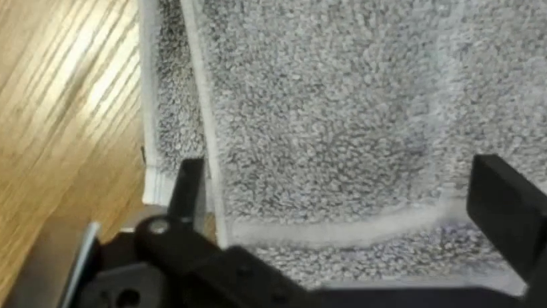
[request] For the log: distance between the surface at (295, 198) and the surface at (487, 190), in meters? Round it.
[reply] ~0.08 meters
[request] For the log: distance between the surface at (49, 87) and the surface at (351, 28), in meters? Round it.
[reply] ~0.13 meters
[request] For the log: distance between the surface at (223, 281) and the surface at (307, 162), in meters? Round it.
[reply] ~0.11 meters
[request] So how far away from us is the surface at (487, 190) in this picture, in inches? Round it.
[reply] Estimated at 6 inches.
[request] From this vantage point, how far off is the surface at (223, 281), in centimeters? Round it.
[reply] It's roughly 9 centimeters from the lens.
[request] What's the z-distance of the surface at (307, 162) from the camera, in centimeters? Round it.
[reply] About 20 centimeters.
